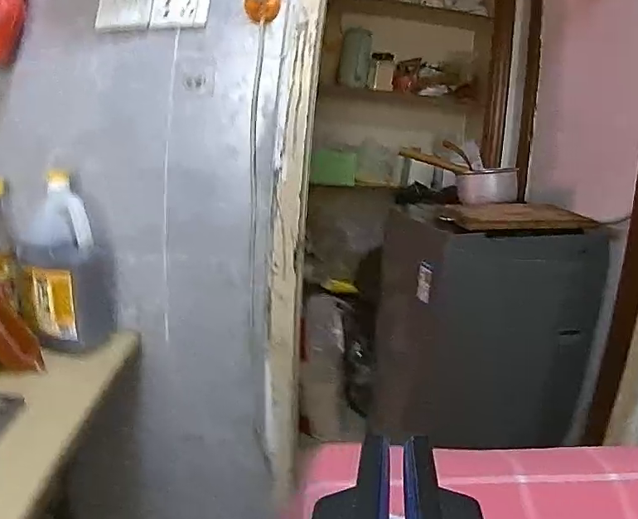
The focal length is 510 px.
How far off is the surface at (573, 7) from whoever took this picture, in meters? In this image, the depth of the surface at (573, 7) is roughly 1.447 m.
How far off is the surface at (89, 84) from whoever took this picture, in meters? In this image, the depth of the surface at (89, 84) is roughly 0.682 m.
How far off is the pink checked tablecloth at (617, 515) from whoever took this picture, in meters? In this image, the depth of the pink checked tablecloth at (617, 515) is roughly 0.369 m.
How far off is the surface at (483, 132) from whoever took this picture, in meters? In this image, the depth of the surface at (483, 132) is roughly 1.990 m.
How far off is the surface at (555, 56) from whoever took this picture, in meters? In this image, the depth of the surface at (555, 56) is roughly 1.602 m.
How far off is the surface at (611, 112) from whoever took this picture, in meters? In this image, the depth of the surface at (611, 112) is roughly 1.258 m.
